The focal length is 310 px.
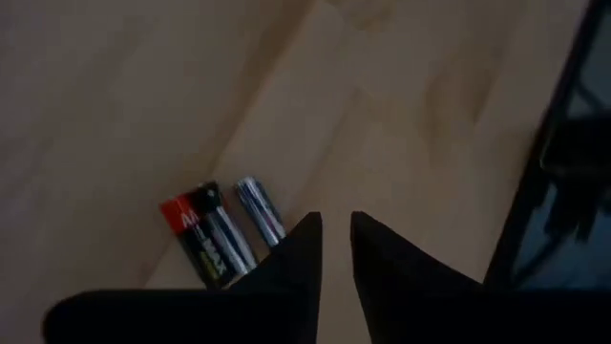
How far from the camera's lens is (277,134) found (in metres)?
0.178

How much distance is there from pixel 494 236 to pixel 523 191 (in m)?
0.044

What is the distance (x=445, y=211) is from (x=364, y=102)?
9.5 cm

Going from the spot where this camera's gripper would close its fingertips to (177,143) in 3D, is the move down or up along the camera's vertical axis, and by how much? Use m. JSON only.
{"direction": "up", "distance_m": 0.035}

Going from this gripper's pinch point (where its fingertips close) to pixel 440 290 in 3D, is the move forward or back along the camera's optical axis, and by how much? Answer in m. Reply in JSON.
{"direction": "back", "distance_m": 0.052}

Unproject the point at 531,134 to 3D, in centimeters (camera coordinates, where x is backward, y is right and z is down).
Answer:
(-24.6, 18.0, -3.3)

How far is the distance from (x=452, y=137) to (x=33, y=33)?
0.246m

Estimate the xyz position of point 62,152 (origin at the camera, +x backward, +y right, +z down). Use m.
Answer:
(-0.143, -0.115, -0.010)

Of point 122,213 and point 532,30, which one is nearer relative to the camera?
point 122,213

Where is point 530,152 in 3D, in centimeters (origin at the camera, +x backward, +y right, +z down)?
(-24.5, 17.9, -1.8)

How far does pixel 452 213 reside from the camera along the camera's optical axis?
8.52 inches

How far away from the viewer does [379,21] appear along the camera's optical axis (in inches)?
8.04

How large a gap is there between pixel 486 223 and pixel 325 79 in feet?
0.518

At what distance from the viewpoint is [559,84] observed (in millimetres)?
260

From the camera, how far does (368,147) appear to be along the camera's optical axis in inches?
7.76

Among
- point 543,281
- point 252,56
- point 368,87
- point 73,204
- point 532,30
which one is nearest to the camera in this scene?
point 73,204

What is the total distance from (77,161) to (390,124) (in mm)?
176

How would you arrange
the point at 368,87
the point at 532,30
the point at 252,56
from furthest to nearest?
the point at 532,30, the point at 368,87, the point at 252,56

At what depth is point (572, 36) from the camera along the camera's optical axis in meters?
0.269

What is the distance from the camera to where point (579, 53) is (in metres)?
0.266

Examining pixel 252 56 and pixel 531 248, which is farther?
pixel 531 248

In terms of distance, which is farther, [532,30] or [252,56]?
[532,30]

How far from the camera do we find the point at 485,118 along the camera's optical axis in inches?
9.10

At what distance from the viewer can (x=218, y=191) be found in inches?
6.19

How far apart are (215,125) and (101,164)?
0.188ft

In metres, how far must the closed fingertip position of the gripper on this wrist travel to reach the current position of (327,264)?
0.082

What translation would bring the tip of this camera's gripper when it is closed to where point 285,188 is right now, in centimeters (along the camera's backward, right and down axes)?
(-6.8, -2.3, -1.1)
